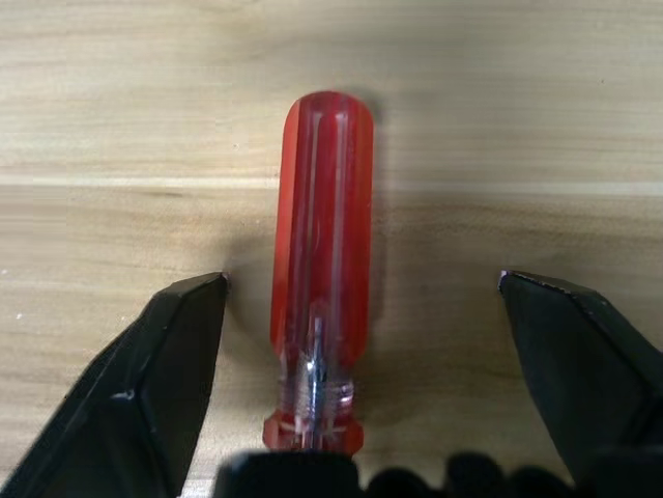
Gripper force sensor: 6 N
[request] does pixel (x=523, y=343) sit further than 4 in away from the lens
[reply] no
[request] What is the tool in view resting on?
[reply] a light wooden surface
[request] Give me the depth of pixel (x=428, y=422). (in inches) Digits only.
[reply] 3.8
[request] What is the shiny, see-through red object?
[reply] a screwdriver handle
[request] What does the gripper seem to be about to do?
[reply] It seems to be about to pick up the screwdriver lying between its open fingers.
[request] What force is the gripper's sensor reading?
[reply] 6 N
